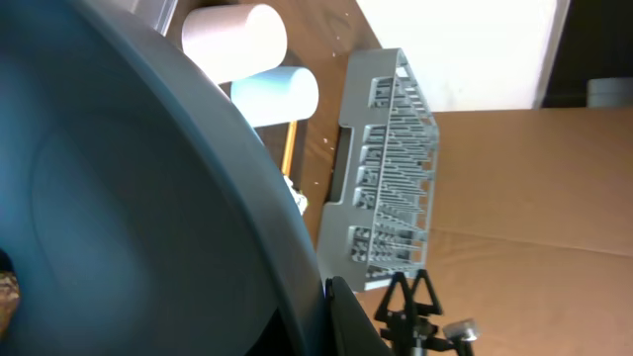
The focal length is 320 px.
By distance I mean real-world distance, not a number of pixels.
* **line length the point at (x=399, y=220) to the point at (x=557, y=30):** 56.9 cm
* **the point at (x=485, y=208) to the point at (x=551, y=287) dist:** 26.7 cm
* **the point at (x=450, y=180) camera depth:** 105.6 cm
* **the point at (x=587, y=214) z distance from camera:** 86.2 cm
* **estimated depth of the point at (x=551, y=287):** 86.9 cm
